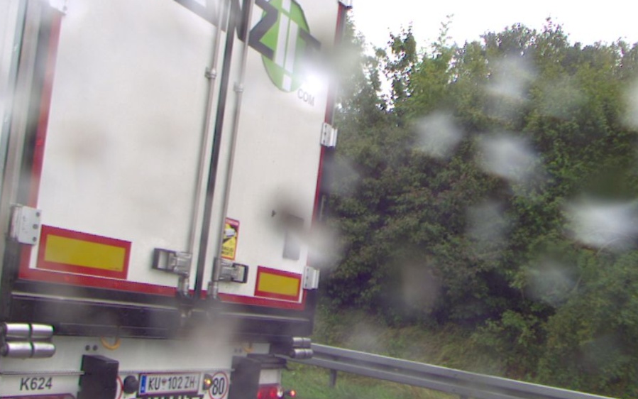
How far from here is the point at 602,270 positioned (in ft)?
36.5

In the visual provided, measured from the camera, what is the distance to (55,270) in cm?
334

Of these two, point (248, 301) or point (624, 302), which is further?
point (624, 302)

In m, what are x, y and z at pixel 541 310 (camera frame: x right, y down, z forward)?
(4.24, 2.03, 13.12)

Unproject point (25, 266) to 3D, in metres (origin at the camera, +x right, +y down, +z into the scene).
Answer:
(-1.35, 0.30, 3.24)

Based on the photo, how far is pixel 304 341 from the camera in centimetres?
504

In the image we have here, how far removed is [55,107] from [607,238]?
10974 mm

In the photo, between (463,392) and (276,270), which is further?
(463,392)

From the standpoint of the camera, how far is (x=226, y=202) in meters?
4.32

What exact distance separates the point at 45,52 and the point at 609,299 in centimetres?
991

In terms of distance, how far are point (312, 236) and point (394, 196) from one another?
29.6 ft

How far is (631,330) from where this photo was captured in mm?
10875

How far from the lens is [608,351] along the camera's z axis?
1127cm

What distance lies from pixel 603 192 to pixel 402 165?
12.6ft

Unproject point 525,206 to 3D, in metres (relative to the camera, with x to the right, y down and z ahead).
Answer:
(3.61, 0.13, 12.26)

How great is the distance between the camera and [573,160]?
1253 centimetres

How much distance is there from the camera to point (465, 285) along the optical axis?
40.9 ft

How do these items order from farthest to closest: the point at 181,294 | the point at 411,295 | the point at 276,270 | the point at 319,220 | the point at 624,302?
the point at 411,295
the point at 624,302
the point at 319,220
the point at 276,270
the point at 181,294

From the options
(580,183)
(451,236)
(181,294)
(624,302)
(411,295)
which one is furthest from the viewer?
(451,236)

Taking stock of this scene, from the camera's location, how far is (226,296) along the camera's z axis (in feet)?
14.4

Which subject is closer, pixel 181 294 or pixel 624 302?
pixel 181 294

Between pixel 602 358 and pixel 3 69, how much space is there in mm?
10369

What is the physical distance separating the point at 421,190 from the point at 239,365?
9.94 metres
